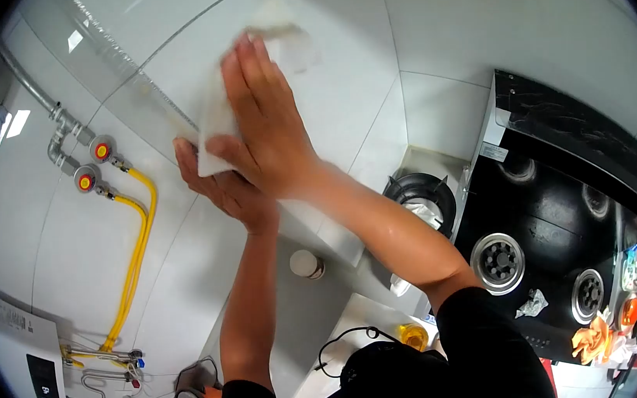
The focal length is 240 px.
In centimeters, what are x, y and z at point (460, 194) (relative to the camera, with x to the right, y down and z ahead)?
(52.4, -2.0, 77.2)

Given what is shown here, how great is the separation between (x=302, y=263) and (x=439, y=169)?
0.629 metres

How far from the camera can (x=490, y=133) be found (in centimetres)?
47.1

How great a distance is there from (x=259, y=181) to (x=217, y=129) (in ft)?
0.237

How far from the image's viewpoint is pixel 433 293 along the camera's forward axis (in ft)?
1.020

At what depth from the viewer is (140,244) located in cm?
49.9

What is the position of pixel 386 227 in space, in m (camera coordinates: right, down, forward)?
(0.085, 0.036, 0.288)

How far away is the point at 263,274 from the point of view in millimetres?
337

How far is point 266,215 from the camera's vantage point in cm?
30.4

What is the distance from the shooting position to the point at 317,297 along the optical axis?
915mm

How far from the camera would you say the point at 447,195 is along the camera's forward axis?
2.218 ft

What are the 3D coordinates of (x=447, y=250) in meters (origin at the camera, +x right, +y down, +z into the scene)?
(0.181, 0.072, 0.294)

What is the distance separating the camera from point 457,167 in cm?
82.4

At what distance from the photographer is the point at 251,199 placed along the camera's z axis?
282 mm
